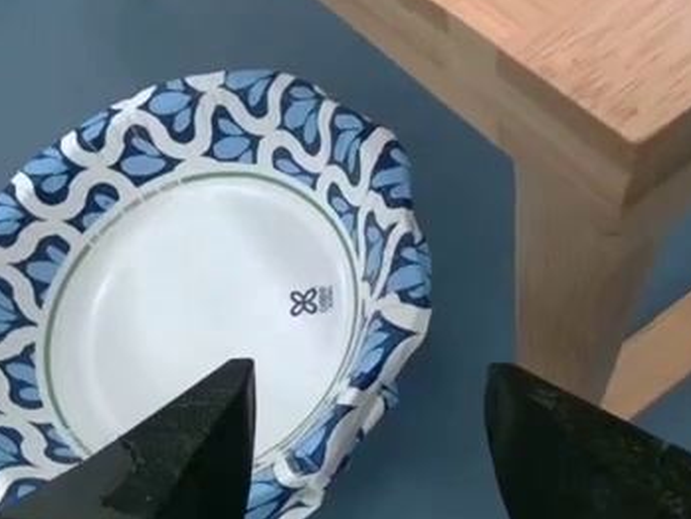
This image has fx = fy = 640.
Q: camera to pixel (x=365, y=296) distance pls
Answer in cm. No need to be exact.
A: 23cm.
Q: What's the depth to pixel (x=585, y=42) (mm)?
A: It's roughly 70mm from the lens.
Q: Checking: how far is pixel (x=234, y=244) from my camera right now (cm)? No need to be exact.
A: I'd say 27cm.
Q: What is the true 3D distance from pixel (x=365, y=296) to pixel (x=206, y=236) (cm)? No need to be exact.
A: About 8cm apart.
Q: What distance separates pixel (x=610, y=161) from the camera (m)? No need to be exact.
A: Estimated at 0.07m.
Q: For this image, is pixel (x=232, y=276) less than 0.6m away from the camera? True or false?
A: True
